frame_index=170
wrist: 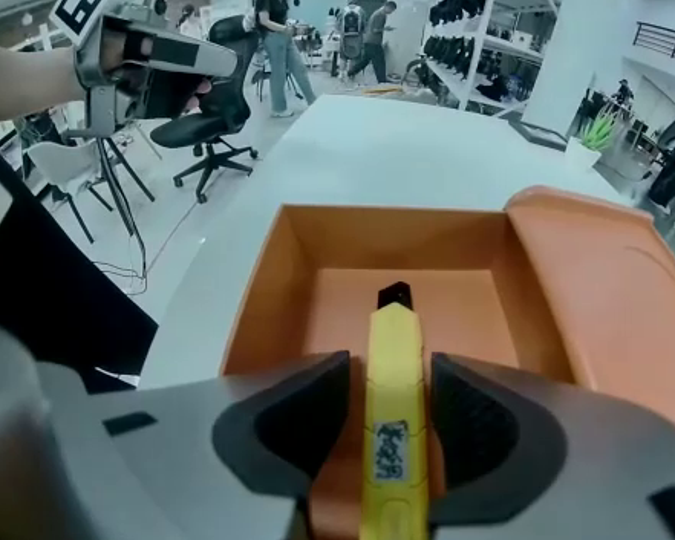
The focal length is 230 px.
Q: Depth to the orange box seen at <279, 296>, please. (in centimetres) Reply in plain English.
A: The camera's distance to the orange box seen at <279, 296> comes out to 12.2 cm.
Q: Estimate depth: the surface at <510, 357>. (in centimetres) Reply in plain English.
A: The surface at <510, 357> lies at roughly 11.0 cm from the camera.
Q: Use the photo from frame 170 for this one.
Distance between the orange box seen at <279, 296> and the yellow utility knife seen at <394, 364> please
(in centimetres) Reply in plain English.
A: The orange box seen at <279, 296> and the yellow utility knife seen at <394, 364> sit about 6.6 cm from each other.
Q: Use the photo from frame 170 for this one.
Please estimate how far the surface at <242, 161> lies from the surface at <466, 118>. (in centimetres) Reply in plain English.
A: The surface at <466, 118> lies at a distance from the surface at <242, 161> of about 188.9 cm.
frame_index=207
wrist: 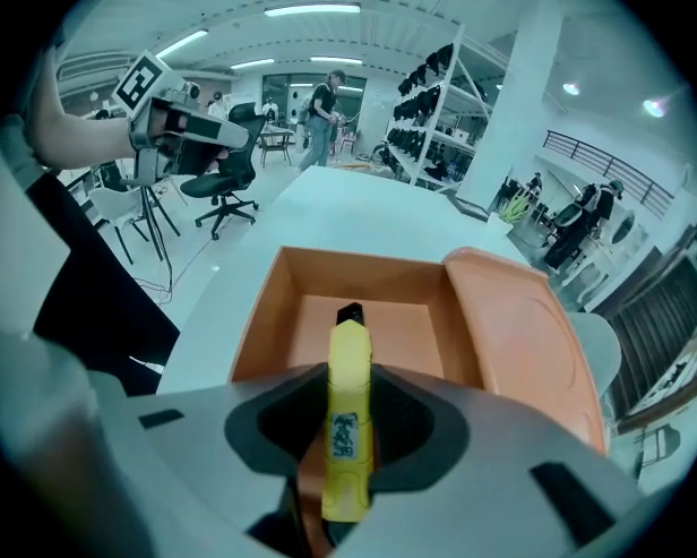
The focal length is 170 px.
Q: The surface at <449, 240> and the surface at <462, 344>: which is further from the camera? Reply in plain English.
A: Of the surface at <449, 240> and the surface at <462, 344>, the one with the larger depth is the surface at <449, 240>.
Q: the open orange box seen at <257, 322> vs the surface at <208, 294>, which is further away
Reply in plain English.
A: Comparing the open orange box seen at <257, 322> with the surface at <208, 294>, the object at greater depth is the surface at <208, 294>.
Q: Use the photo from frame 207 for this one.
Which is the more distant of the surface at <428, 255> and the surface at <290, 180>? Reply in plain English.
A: Between the surface at <428, 255> and the surface at <290, 180>, the object deeper in the scene is the surface at <290, 180>.
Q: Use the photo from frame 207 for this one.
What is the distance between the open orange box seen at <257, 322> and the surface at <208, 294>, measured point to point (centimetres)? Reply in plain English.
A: The 3D distance between the open orange box seen at <257, 322> and the surface at <208, 294> comes to 10.4 cm.
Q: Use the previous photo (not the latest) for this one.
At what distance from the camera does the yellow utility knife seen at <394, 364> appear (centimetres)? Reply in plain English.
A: In camera coordinates, the yellow utility knife seen at <394, 364> has a depth of 10.5 cm.
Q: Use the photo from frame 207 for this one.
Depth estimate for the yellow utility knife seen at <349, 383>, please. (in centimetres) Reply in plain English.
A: By my estimate, the yellow utility knife seen at <349, 383> is 9.5 cm from the camera.
